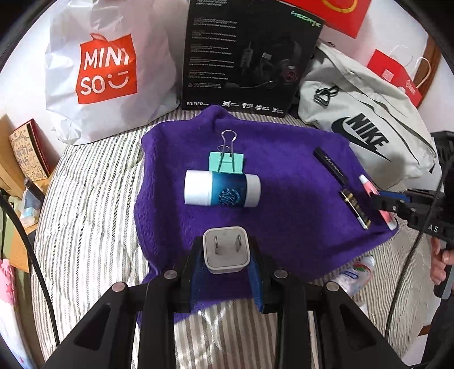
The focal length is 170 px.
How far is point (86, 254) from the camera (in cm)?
14.3
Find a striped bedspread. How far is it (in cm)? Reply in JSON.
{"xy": [87, 247], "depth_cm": 14.7}
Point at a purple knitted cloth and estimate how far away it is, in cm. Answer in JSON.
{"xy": [301, 223], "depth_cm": 19.8}
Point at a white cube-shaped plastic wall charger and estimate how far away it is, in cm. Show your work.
Location: (226, 246)
Opposite edges: (203, 252), (249, 248)
Size in pixels = √((249 - 203)² + (252 - 248)²) = 46 px
Physical size ≈ 2.7 cm
Distance = focal length · physical size / size in pixels = 170 · 2.7 / 46 = 10.0 cm
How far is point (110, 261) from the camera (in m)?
0.15
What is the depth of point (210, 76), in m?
0.23
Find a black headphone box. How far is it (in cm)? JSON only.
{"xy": [248, 51], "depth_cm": 19.7}
